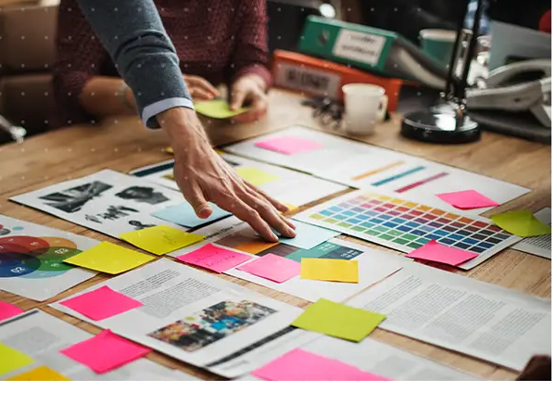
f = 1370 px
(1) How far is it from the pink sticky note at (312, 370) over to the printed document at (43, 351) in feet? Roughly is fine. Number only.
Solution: 1
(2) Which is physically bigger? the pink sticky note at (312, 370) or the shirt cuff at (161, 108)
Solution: pink sticky note
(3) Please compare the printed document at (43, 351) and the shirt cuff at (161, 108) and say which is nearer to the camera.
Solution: printed document
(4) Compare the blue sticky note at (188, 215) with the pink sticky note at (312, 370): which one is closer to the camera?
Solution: pink sticky note
